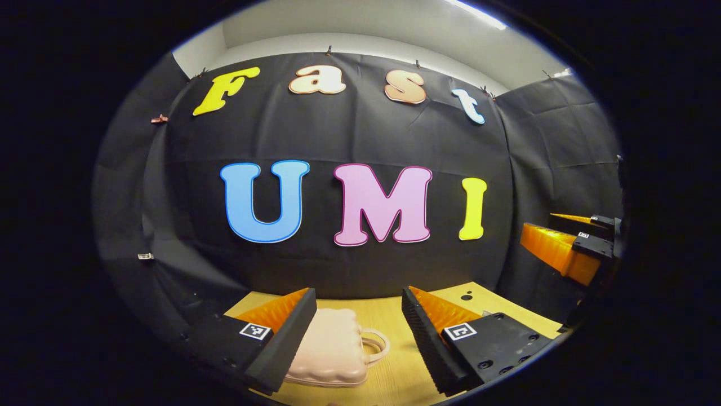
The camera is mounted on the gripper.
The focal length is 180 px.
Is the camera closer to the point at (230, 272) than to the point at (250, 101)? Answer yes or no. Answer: No.
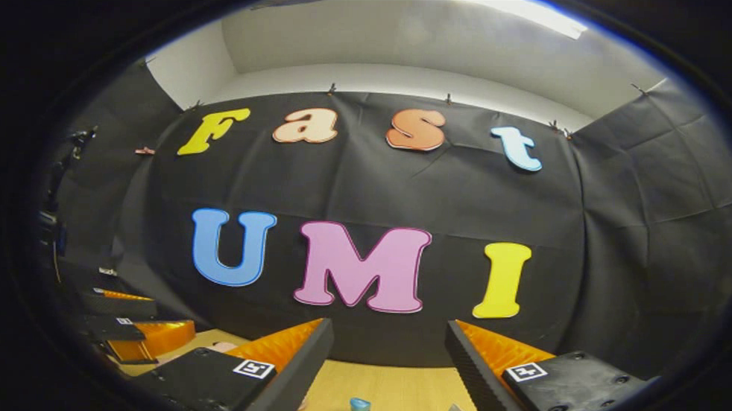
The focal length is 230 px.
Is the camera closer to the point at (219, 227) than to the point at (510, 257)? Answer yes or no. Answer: No.
